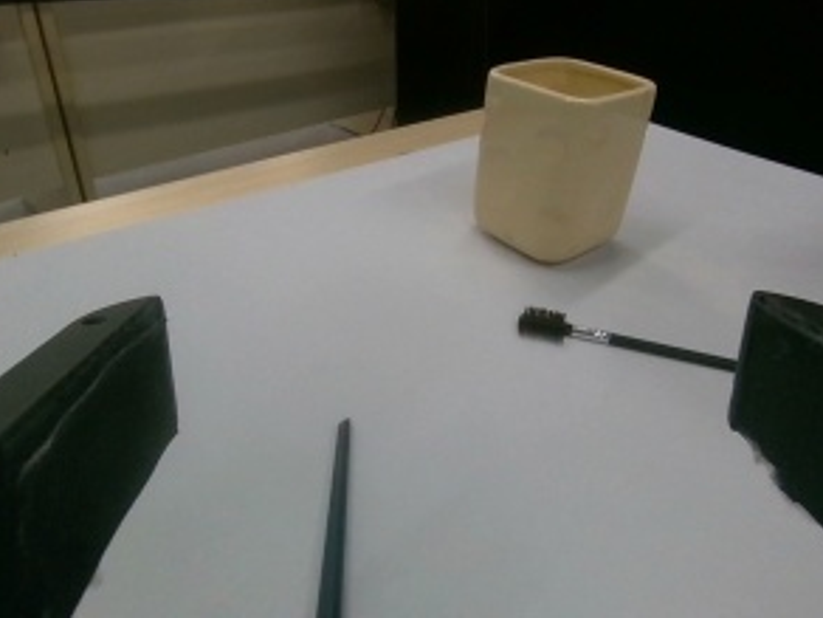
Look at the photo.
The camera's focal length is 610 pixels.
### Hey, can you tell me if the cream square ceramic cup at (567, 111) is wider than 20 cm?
No

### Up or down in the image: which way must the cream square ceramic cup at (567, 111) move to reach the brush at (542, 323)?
down

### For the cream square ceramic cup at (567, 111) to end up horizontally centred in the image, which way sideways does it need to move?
left

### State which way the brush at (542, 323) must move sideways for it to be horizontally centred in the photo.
left

